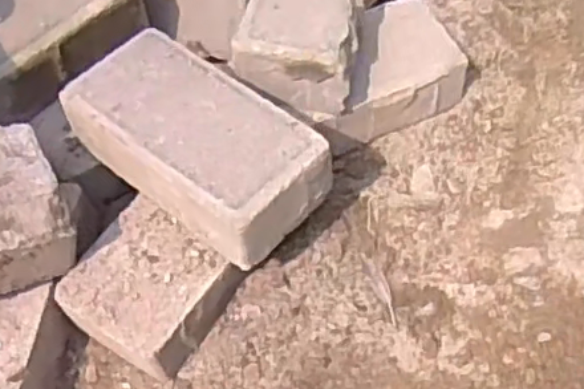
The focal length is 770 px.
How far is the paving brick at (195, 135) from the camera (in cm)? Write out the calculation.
Opposite edges: (98, 62), (304, 221)
True size ≈ 21.2 cm
Size in pixels = √((304 - 98)² + (221 - 62)²) = 260 px
Distance from the camera = focal length × true size / size in pixels = 770 × 21.2 / 260 = 62.8 cm
